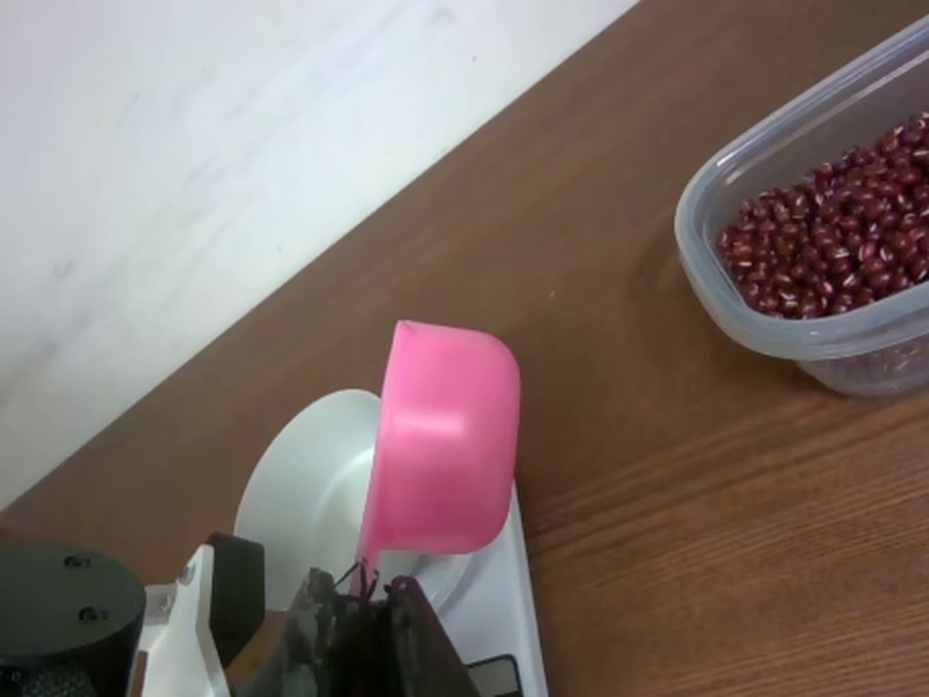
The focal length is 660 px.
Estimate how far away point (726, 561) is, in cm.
26.6
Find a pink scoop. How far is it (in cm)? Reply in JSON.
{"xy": [449, 414], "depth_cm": 10.4}
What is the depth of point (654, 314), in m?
0.36
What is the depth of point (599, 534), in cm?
31.1
